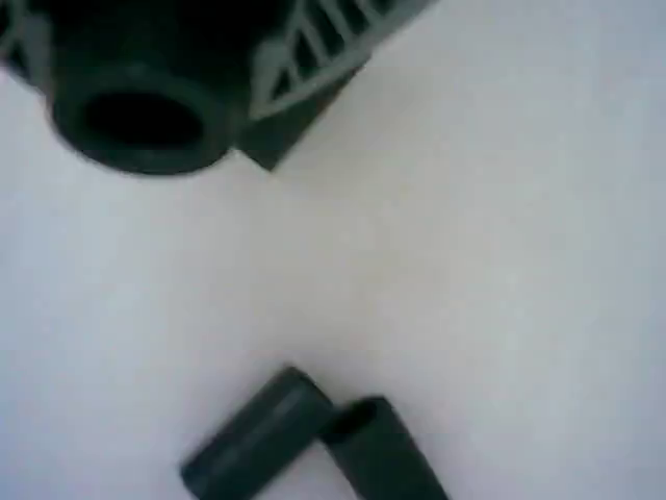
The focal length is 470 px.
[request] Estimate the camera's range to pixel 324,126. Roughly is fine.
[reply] 23 cm
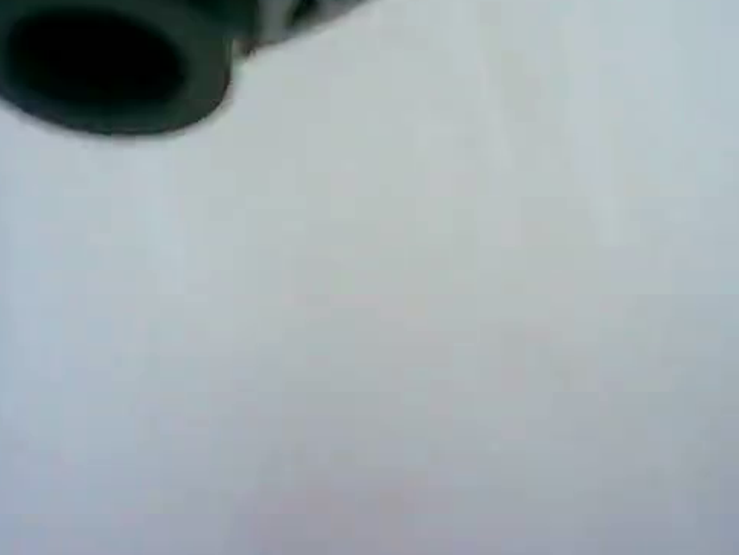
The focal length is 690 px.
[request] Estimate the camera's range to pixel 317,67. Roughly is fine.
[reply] 26 cm
